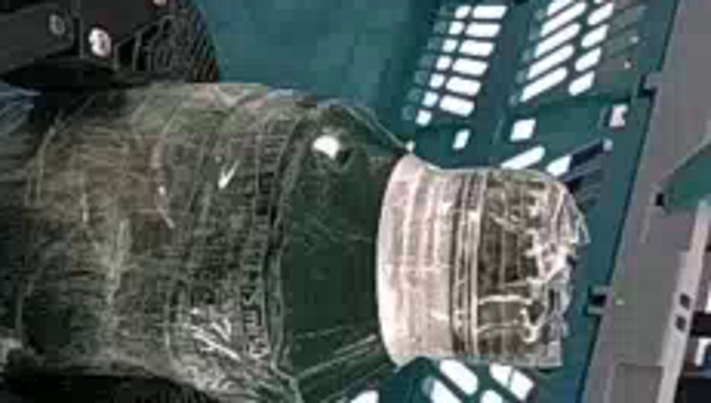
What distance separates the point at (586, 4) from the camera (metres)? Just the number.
0.322
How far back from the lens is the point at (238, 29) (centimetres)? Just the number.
38.7
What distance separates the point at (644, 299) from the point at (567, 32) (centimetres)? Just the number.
15.7
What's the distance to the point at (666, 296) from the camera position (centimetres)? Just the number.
21.7
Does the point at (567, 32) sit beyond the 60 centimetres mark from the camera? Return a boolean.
False
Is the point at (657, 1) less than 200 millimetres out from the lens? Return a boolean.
False
